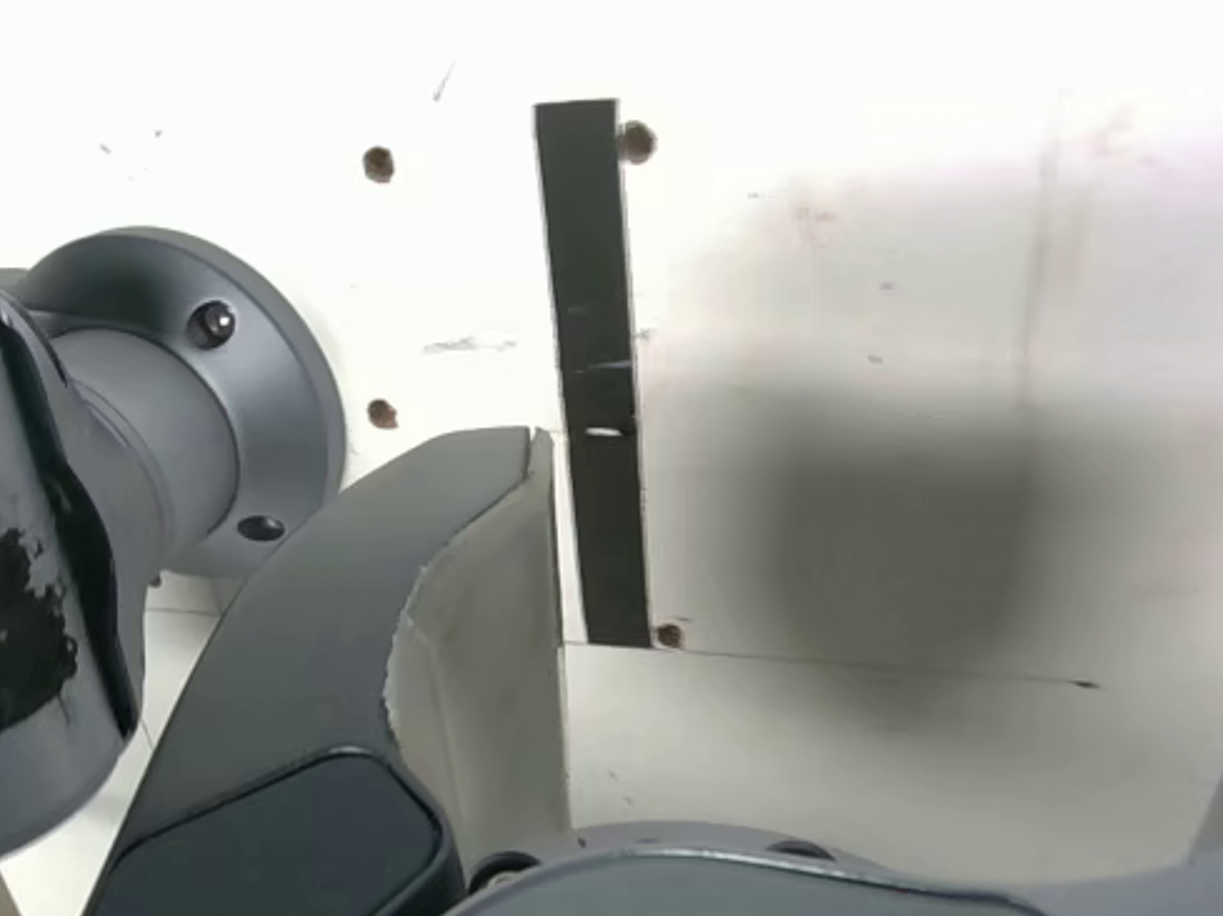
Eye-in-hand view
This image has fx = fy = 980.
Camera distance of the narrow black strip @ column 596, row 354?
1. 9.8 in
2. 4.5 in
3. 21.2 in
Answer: 1
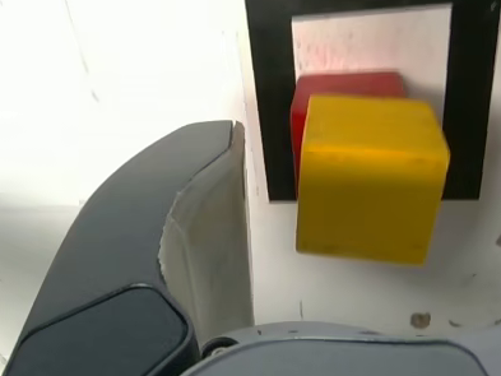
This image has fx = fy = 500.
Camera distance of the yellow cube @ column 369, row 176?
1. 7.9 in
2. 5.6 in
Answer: 2
